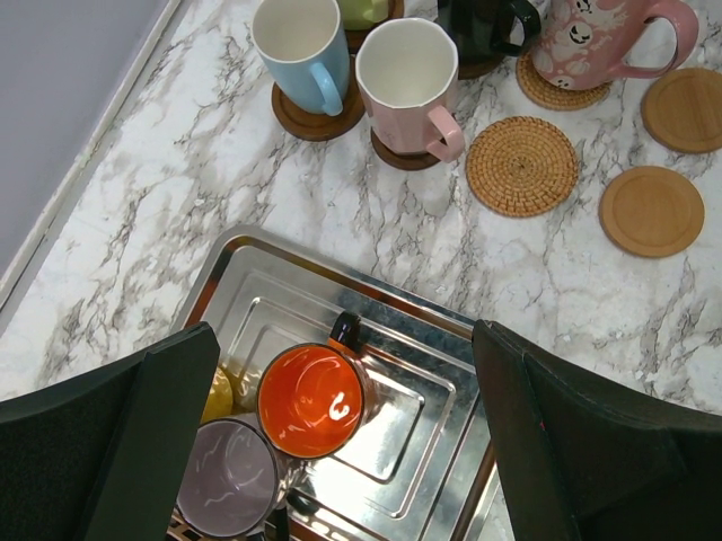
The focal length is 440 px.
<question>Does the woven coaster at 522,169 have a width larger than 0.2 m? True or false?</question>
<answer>false</answer>
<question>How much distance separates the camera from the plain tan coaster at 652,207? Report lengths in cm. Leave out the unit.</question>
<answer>41</answer>
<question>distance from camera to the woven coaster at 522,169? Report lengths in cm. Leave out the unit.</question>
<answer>44</answer>
